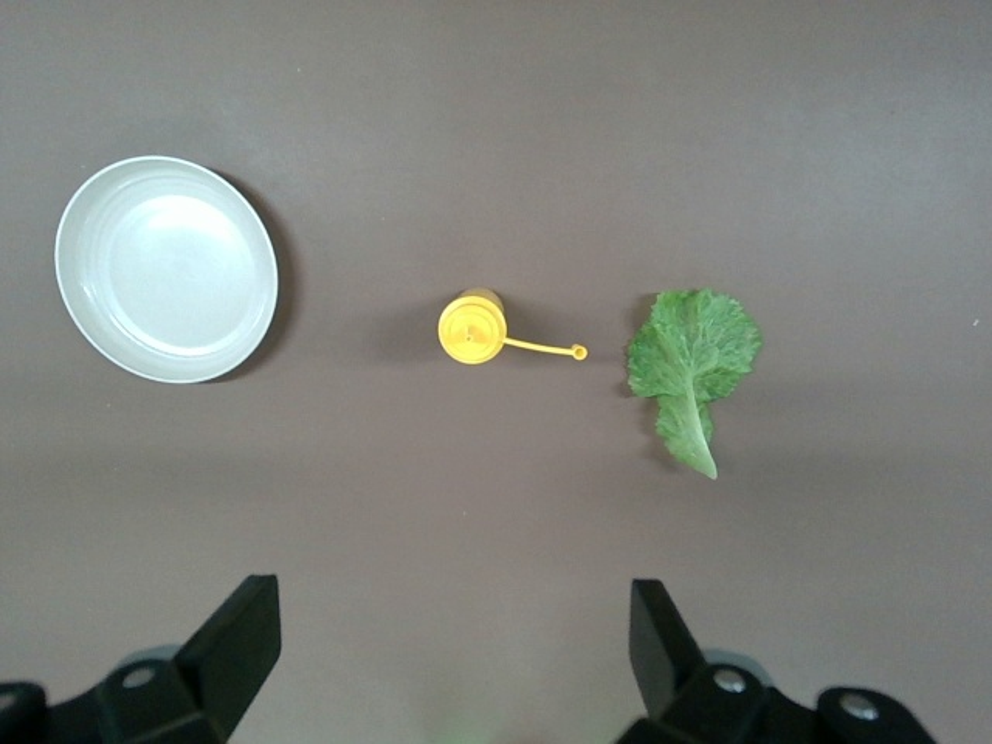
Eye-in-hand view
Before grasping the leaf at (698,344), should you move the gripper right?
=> Yes
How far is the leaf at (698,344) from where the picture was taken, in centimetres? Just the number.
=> 54.0
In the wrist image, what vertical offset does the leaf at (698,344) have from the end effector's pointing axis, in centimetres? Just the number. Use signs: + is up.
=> 4.3
